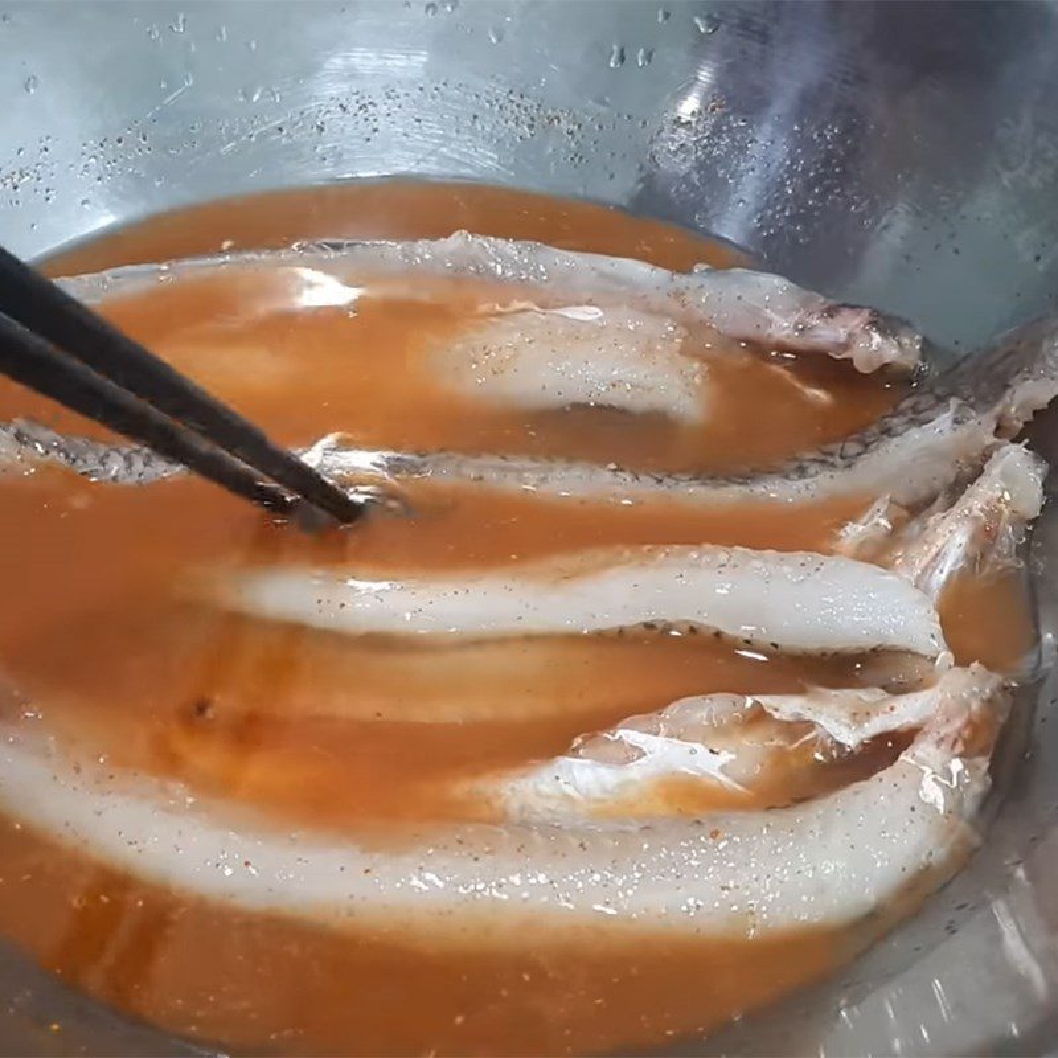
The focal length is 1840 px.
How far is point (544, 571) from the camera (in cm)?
44.5
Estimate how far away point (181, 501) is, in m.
0.46
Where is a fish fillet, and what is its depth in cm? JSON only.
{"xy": [565, 284], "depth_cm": 50.4}
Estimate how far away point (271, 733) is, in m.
0.43
